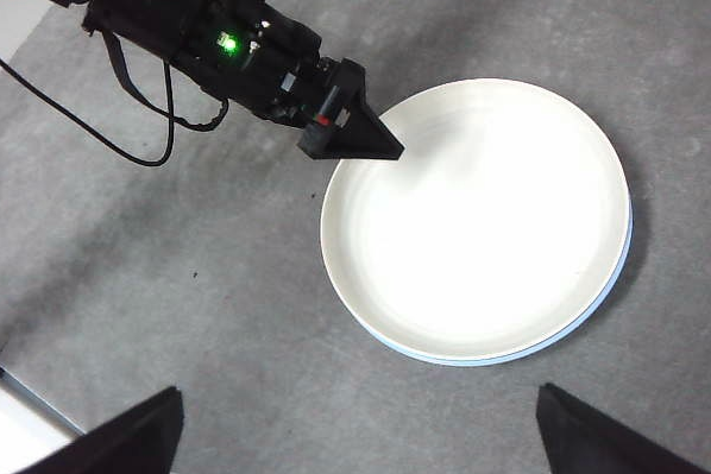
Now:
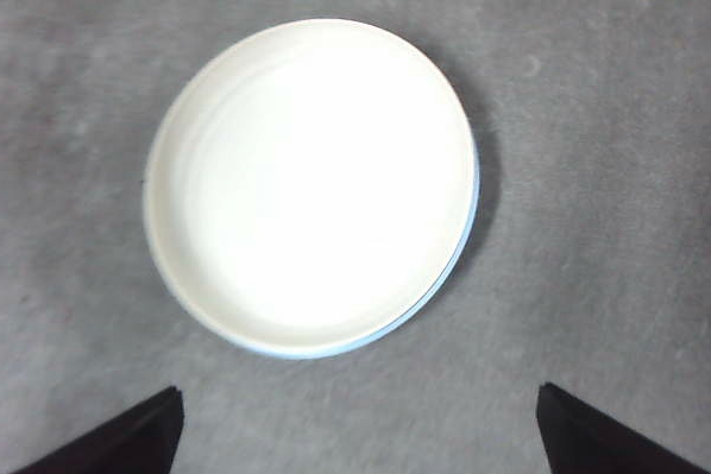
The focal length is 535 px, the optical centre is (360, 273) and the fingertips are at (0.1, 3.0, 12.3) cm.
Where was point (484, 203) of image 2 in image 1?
[630, 261]
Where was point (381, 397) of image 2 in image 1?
[500, 418]
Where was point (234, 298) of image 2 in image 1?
[378, 303]
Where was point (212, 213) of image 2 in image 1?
[371, 229]
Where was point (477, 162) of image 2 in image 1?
[631, 221]
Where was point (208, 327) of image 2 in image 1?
[354, 322]
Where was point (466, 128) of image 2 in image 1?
[624, 189]
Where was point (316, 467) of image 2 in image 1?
[430, 468]
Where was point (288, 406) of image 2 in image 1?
[410, 409]
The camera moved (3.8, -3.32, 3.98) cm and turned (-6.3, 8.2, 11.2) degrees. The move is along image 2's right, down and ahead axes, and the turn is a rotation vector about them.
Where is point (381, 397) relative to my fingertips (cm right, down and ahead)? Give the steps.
In image 1: (500, 418)
Lens distortion: small
Without the rotation = (500, 418) rotated by (6.3, -8.2, -11.2) degrees = (437, 332)
Parallax in y = 332 - 397 = -65 px
Pixels from centre = 332 - 273 = 59 px
Depth = (focal length * move down - pixels from centre * move ahead) / parallax = (535 * (-3.32) - 59 * 3.98) / (-65) = (-1776.2 - 234.82) / (-65) = -2011.02 / (-65) = 30.9 cm
Right of the camera = (x - centre x) * depth / focal length = (381 - 360) * 30.9 / 535 = 1.2 cm
Down from the camera = (y - centre y) * depth / focal length = (397 - 273) * 30.9 / 535 = 7.2 cm
Offset = (right, down, depth) - fingertips = (1.2, 7.2, 30.9) - (0.1, 3.0, 12.3) = (1.1, 4.2, 18.6) cm
Would closing now pinch that exact spot? no
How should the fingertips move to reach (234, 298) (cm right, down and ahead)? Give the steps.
In image 1: (378, 303)
Lens distortion: small
Without the rotation = (378, 303) rotated by (6.3, -8.2, -11.2) degrees = (301, 248)
Parallax in x = 301 - 234 = 67 px
Pixels from centre = 301 - 360 = -59 px
Depth = (focal length * move right - pixels from centre * move ahead) / parallax = (535 * 3.8 - (-59) * 3.98) / 67 = (2033 - (-234.82)) / 67 = 2267.82 / 67 = 33.8 cm
Right of the camera = (x - centre x) * depth / focal length = (234 - 360) * 33.8 / 535 = -8.0 cm
Down from the camera = (y - centre y) * depth / focal length = (298 - 273) * 33.8 / 535 = 1.6 cm
Offset = (right, down, depth) - fingertips = (-8.0, 1.6, 33.8) - (0.1, 3.0, 12.3) = (-8.1, -1.4, 21.5) cm
Would closing now pinch that exact spot? no
